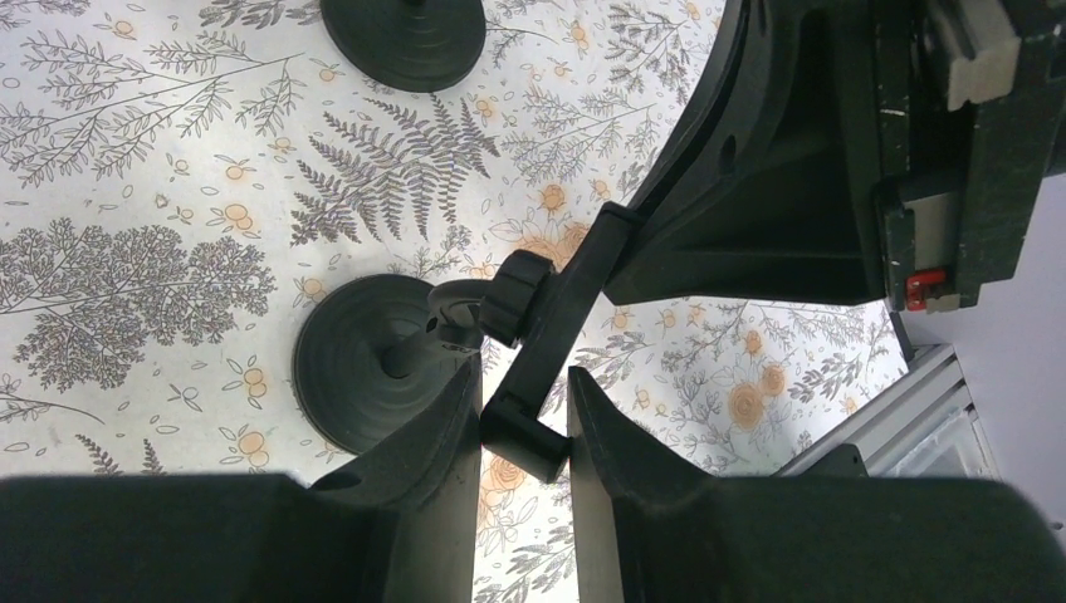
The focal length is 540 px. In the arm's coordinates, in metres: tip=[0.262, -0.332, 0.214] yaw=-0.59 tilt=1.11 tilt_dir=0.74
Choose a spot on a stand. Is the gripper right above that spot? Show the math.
Stand: pixel (412, 40)
Spot straight below the gripper: (527, 374)
Offset right in the picture ≈ 0.002 m
Offset up in the picture ≈ 0.229 m
Picture right, in the arm's axes = (cos(yaw), sin(yaw)) = (cos(-0.59), sin(-0.59)) = (0.831, -0.556)
Picture up, in the arm's axes = (-sin(yaw), cos(yaw)) = (0.556, 0.831)
Move = offset right · picture right + offset up · picture up = 0.002 · (0.831, -0.556) + 0.229 · (0.556, 0.831) = (0.129, 0.189) m
Target = tip + move = (0.262, -0.332) + (0.129, 0.189) = (0.391, -0.143) m
Distance to move = √(0.129² + 0.189²) = 0.229 m
Lined up (within 0.02 m)? 0.229 ≥ 0.02, so no
